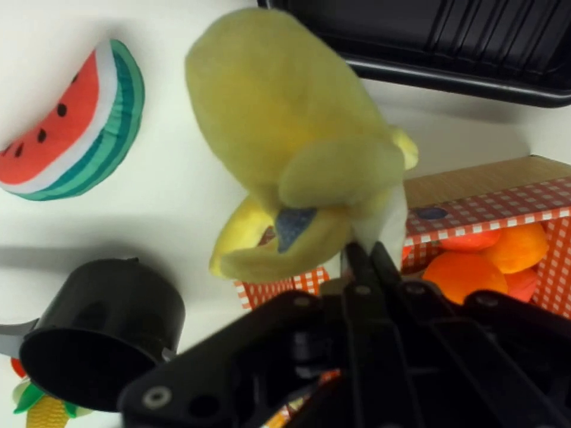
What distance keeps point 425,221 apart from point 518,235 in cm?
12.2

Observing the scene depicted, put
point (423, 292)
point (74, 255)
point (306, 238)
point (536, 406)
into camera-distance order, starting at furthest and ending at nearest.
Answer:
point (74, 255)
point (306, 238)
point (423, 292)
point (536, 406)

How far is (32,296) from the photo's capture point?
0.398m

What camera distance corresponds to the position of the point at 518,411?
75 mm

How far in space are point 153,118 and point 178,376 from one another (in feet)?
0.850

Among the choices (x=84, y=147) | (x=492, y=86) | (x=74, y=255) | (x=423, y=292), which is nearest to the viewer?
(x=423, y=292)

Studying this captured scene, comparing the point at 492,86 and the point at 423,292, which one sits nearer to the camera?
the point at 423,292

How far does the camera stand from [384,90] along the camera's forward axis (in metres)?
0.316

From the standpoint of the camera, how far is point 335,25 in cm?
28.8

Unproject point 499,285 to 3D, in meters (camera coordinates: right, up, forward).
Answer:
(0.163, -0.054, 0.336)

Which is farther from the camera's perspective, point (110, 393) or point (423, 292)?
point (110, 393)

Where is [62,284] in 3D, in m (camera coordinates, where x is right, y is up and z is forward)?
(-0.202, -0.064, 0.391)

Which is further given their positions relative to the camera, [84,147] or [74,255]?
[74,255]

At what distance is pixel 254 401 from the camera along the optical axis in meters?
0.103

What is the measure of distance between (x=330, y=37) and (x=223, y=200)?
148mm

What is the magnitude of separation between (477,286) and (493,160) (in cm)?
10.5

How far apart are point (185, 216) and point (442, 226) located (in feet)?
0.665

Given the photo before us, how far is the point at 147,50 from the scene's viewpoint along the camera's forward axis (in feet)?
0.964

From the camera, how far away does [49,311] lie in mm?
331

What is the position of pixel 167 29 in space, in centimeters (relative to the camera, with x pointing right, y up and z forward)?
(-7.8, 12.2, 28.8)

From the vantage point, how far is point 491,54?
0.305 m

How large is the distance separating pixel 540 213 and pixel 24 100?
348mm

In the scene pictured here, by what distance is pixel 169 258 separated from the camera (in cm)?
38.5
